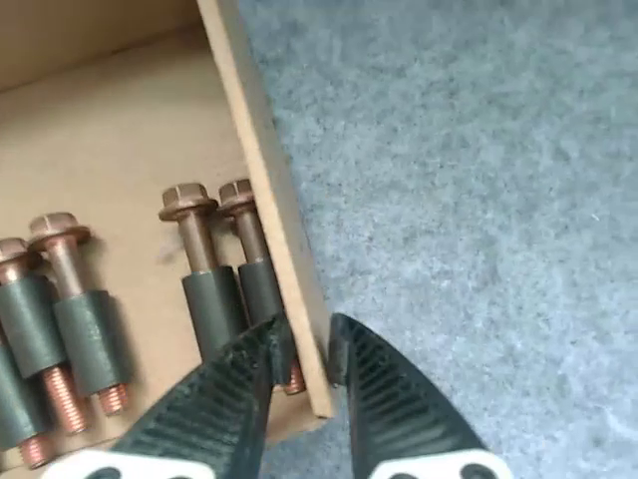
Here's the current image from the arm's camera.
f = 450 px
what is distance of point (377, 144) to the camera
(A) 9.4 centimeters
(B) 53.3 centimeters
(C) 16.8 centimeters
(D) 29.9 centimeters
(C)
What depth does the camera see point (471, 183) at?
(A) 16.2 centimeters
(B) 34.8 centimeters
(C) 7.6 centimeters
(A)
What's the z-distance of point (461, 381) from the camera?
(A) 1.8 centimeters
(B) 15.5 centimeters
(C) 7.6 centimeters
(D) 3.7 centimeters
(B)
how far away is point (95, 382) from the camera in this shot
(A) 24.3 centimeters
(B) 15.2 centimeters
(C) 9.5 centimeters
(B)
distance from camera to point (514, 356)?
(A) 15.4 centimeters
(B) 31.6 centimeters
(A)
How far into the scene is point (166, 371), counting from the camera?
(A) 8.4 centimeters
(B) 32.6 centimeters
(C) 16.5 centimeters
(C)
